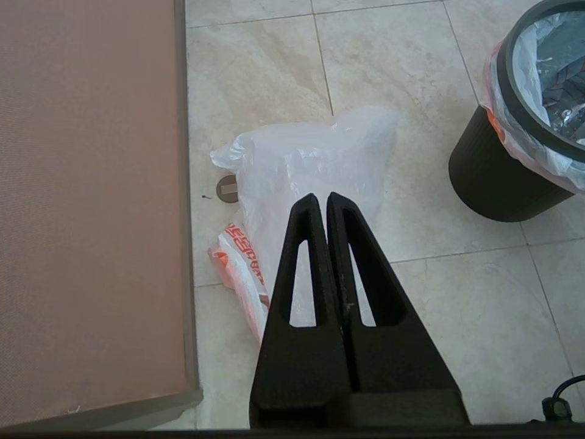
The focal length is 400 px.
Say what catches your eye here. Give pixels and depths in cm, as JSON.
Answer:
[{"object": "bin", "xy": [513, 183], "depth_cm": 60.6}]

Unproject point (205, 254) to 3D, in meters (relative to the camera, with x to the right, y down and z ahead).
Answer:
(-0.156, 0.063, 0.713)

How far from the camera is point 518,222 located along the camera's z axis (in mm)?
738

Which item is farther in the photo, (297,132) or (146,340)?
(297,132)

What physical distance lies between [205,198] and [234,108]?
221 mm

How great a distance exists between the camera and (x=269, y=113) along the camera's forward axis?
840 mm

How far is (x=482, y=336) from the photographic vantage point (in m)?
0.669

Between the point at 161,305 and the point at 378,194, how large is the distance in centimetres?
39.2

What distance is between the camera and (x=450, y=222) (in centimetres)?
74.0

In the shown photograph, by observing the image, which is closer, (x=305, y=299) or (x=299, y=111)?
(x=305, y=299)

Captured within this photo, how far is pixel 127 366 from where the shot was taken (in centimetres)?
41.7

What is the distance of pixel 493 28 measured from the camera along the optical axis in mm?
930

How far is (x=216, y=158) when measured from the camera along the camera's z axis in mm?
667

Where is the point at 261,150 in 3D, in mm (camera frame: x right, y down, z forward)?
(-48, -106, 613)

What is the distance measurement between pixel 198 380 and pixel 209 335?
72 mm

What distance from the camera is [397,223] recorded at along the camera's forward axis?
741 millimetres

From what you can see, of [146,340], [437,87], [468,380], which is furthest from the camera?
[437,87]

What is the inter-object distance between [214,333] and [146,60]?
44.8 centimetres
